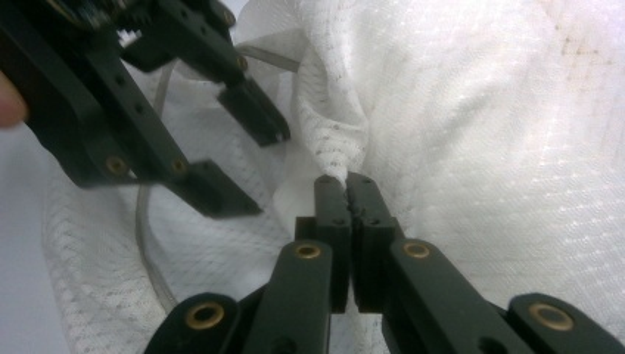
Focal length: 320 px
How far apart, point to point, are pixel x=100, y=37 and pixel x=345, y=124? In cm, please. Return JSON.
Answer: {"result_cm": 9.5}
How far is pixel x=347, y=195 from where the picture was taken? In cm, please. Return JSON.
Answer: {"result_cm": 10.6}
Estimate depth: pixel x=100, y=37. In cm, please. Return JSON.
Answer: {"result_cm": 10.4}
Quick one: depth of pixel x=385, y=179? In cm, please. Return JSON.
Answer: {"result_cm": 15.6}
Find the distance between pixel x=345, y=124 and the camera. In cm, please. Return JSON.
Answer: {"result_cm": 14.1}
